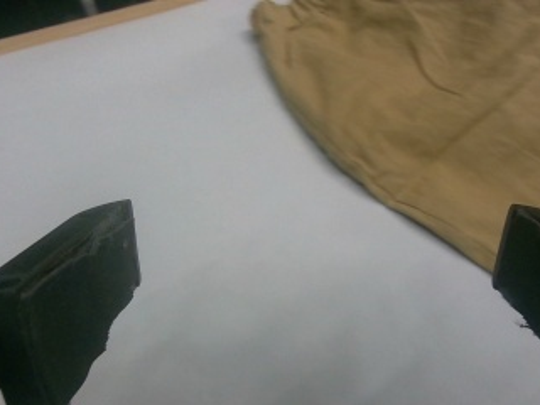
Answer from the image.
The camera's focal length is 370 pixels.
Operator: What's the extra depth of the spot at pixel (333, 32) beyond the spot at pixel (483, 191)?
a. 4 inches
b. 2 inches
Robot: a
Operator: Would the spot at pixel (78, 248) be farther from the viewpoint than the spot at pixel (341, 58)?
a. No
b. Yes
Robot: a
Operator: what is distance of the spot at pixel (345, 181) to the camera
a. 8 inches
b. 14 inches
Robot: a
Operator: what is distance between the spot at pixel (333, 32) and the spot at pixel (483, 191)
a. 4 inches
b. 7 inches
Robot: b
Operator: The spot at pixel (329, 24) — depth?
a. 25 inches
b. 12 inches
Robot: b
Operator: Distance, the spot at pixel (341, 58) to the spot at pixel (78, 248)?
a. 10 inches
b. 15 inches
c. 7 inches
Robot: a
